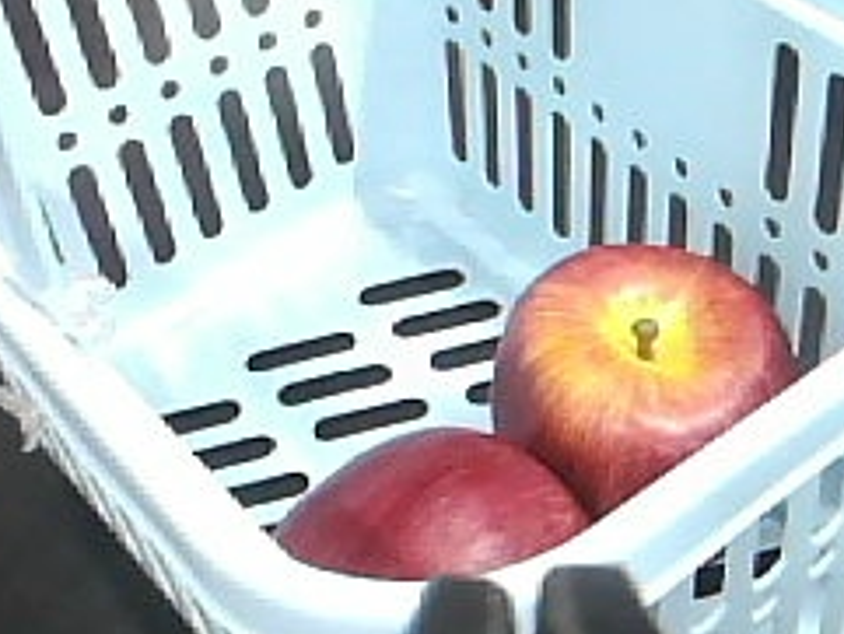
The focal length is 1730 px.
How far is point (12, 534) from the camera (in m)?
0.476
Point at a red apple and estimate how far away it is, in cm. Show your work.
Location: (443, 502)
Opposite edges: (280, 522), (565, 486)
Size in the image = √((565 - 280)² + (522 - 486)²) = 287 px
True size ≈ 6.2 cm
Distance from the camera = focal length × true size / size in the image = 1730 × 6.2 / 287 = 37.4 cm
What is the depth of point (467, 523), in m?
0.361
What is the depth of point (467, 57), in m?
0.502
